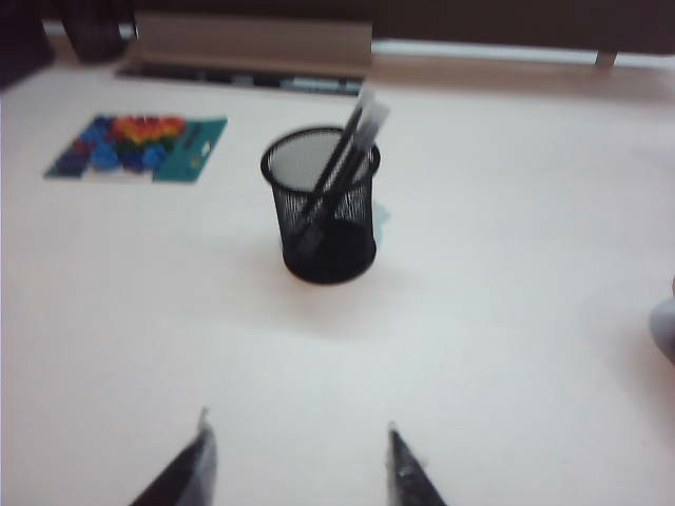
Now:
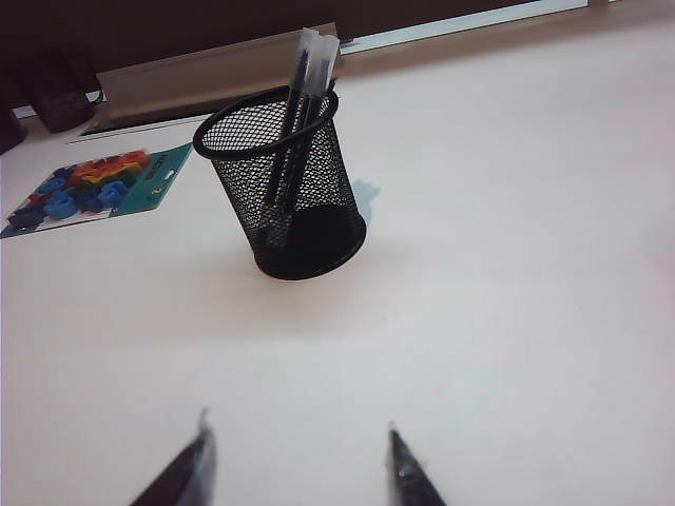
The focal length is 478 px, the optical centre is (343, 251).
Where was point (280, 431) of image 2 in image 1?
[297, 404]
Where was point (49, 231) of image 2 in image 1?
[93, 184]
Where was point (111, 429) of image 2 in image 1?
[167, 379]
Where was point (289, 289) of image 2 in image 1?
[310, 292]
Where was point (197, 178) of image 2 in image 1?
[233, 157]
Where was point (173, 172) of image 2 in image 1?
[210, 147]
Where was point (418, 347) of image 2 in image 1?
[403, 360]
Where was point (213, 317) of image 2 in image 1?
[247, 301]
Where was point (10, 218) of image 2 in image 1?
[56, 161]
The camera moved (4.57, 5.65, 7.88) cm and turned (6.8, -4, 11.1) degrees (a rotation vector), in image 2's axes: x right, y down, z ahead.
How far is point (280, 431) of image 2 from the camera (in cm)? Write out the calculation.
Same point in image 1: (297, 404)
Lens distortion: small
Corrected for the turn = (297, 404) rotated by (-6.8, 4, -11.1) degrees = (366, 472)
Shift in x = 366 - 280 = 86 px
Pixels from centre = 366 - 343 = 23 px
Depth = (focal length * move right - pixels from centre * move ahead) / shift = (478 * 4.57 - 23 * 7.88) / 86 = (2184.46 - 181.24) / 86 = 2003.22 / 86 = 23.3 cm
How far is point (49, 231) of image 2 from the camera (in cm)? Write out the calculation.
Same point in image 1: (93, 184)
Lens distortion: small
Corrected for the turn = (93, 184) rotated by (-6.8, 4, -11.1) degrees = (132, 286)
Shift in x = 132 - 49 = 83 px
Pixels from centre = 132 - 343 = -211 px
Depth = (focal length * move right - pixels from centre * move ahead) / shift = (478 * 4.57 - (-211) * 7.88) / 83 = (2184.46 - (-1662.68)) / 83 = 3847.14 / 83 = 46.4 cm
